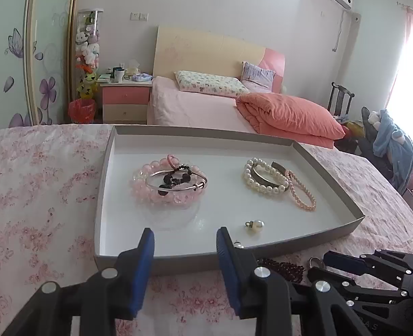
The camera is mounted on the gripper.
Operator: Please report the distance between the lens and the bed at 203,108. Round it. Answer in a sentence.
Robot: The distance between the lens and the bed at 203,108 is 143 cm.
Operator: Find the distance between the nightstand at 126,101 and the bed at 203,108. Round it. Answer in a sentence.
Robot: distance from the nightstand at 126,101 to the bed at 203,108 is roughly 78 cm
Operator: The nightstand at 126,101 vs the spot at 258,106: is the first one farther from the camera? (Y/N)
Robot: Y
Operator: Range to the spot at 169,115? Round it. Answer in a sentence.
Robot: The distance between the camera and the spot at 169,115 comes out to 122 cm.
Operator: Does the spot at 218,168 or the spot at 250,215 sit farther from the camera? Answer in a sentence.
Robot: Depth comparison of the spot at 218,168 and the spot at 250,215: the farther is the spot at 218,168.
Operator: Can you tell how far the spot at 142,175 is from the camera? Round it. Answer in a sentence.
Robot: Relative to the camera, the spot at 142,175 sits at a depth of 23 cm.
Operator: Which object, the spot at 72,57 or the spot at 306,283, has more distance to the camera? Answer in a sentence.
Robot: Depth comparison of the spot at 72,57 and the spot at 306,283: the farther is the spot at 72,57.
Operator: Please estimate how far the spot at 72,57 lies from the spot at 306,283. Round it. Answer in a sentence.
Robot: The spot at 306,283 lies at a distance from the spot at 72,57 of about 225 cm.
